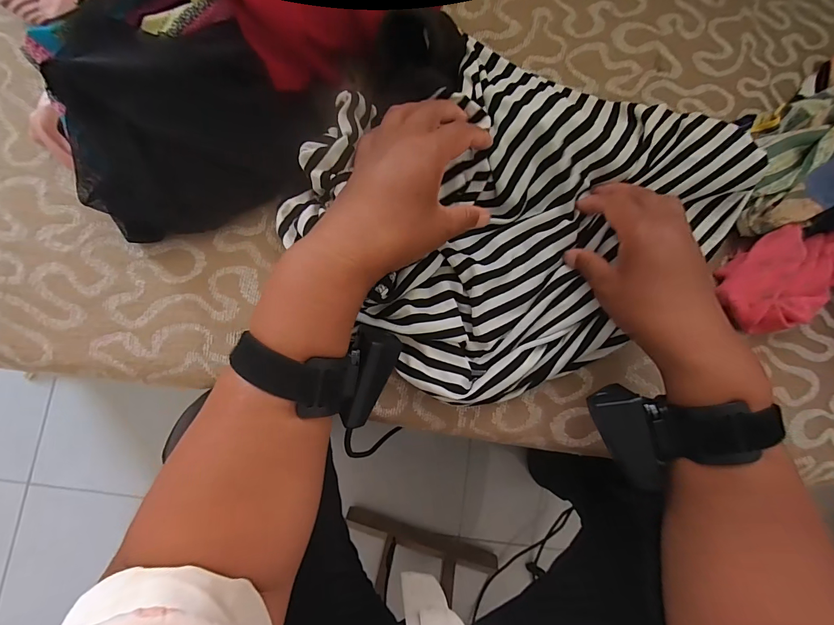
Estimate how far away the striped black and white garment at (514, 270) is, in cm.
31.8
